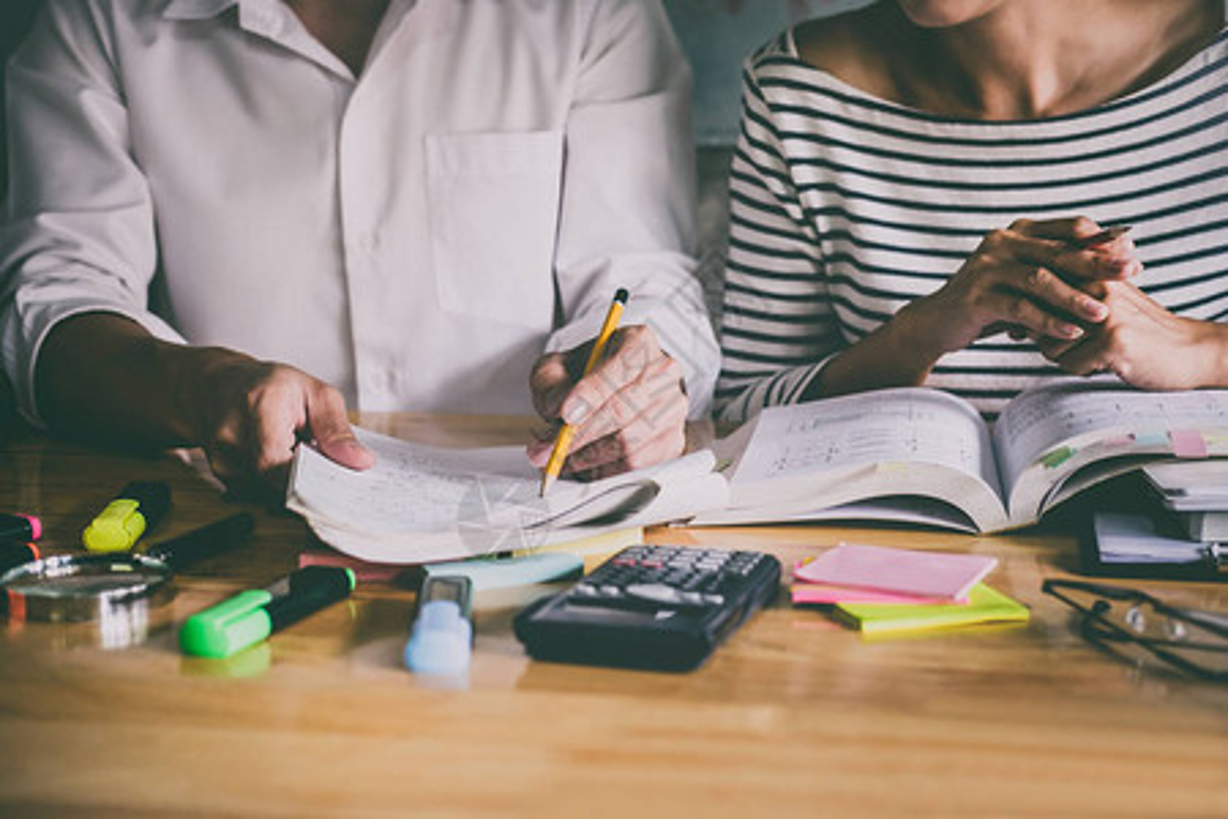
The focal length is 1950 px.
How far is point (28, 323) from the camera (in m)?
1.55
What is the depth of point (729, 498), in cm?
120.2
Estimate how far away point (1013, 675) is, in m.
0.96
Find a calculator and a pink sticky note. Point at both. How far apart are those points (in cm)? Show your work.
Calculator: pixel (650, 607), depth ≈ 98.3 cm
Pink sticky note: pixel (899, 571), depth ≈ 106.6 cm
Gap in the image plane ≈ 13.8 cm
Depth gap = 106.6 - 98.3 = 8.3 cm
Distance = √(gap in the image plane² + depth gap²) = √(13.8² + 8.3²) = 16.1 cm
